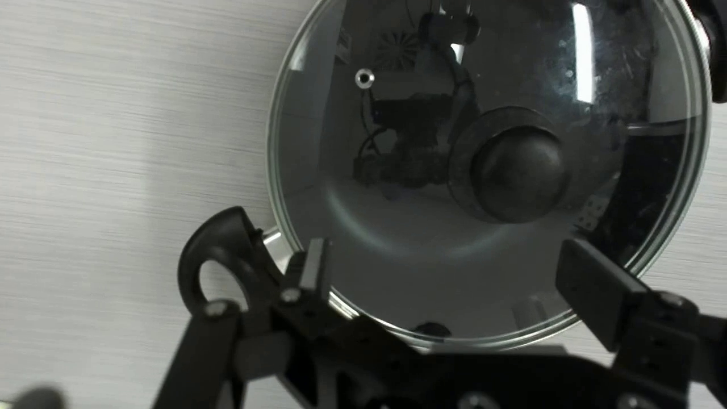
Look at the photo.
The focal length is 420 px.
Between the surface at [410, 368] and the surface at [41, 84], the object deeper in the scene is the surface at [41, 84].
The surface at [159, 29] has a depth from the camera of 0.317 metres.
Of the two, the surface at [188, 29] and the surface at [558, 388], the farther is the surface at [188, 29].
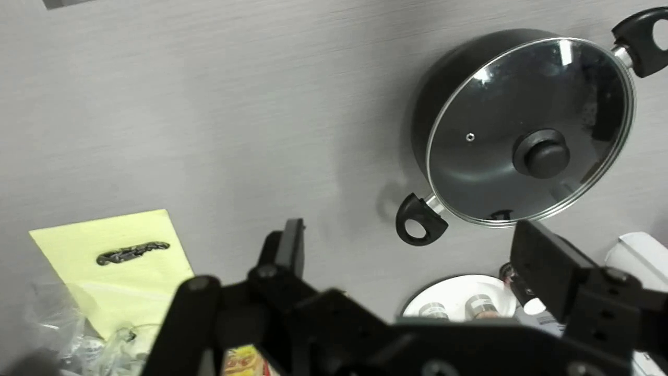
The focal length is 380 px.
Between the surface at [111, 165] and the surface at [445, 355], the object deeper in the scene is the surface at [111, 165].
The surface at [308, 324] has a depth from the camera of 0.090 metres.
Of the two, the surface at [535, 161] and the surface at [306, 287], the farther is the surface at [535, 161].
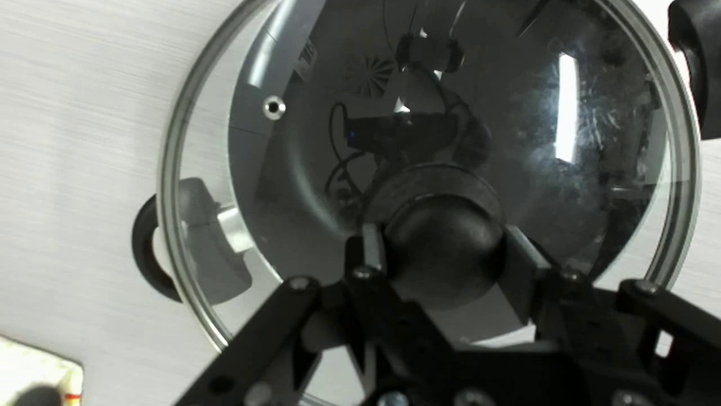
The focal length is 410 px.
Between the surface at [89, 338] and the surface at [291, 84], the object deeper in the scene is the surface at [89, 338].
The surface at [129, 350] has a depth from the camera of 0.429 metres.
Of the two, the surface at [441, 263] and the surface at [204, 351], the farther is the surface at [204, 351].
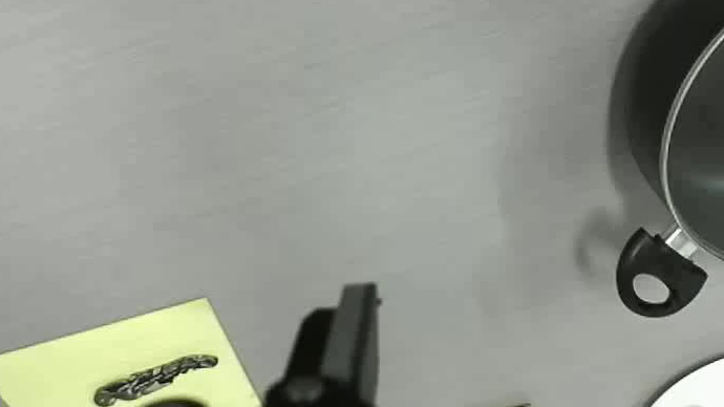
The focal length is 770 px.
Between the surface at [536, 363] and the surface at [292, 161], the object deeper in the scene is the surface at [536, 363].
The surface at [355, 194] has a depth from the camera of 0.657 metres.
